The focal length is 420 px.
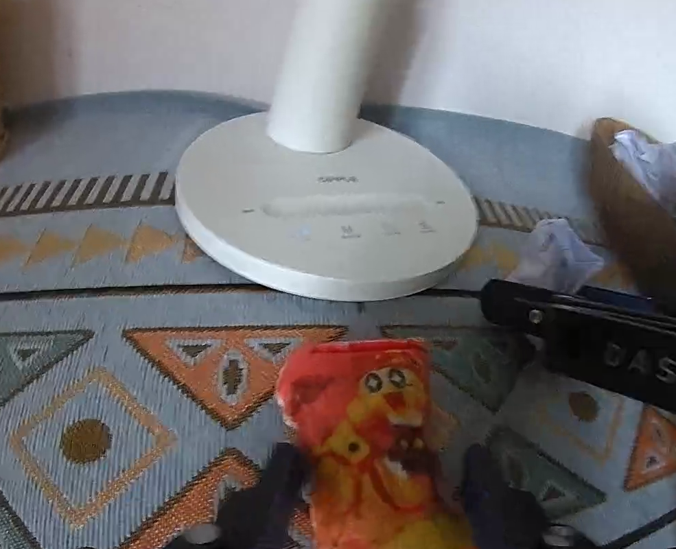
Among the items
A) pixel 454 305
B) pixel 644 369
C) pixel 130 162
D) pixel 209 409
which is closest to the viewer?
pixel 644 369

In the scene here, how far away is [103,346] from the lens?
0.134 m

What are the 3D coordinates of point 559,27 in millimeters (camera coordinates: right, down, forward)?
(158, -197, 248)

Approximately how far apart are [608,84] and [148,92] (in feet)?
1.170

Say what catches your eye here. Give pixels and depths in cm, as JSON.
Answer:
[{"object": "orange snack packet", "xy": [382, 471], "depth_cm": 10.0}]

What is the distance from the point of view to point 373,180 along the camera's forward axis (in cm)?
21.4

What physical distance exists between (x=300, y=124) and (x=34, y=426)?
18.2 cm

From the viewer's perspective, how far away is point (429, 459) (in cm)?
10.4

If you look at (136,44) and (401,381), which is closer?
(401,381)

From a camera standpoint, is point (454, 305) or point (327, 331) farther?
point (454, 305)

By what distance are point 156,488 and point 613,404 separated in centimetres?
19.4

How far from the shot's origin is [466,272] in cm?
20.0

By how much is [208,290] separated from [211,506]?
83 millimetres

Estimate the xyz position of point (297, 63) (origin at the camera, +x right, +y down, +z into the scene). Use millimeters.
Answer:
(-22, -106, 192)

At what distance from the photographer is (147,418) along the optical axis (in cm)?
11.9

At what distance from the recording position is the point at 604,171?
0.224 metres

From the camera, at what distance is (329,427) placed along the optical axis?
11.0 centimetres

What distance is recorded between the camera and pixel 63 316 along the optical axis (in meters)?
0.139
